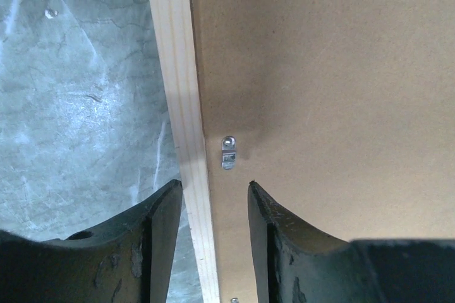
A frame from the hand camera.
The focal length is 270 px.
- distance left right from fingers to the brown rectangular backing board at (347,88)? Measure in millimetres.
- 74 mm to the right
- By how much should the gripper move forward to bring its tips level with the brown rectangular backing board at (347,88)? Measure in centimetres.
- approximately 4.4 cm
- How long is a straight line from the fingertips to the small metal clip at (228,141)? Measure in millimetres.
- approximately 27 mm
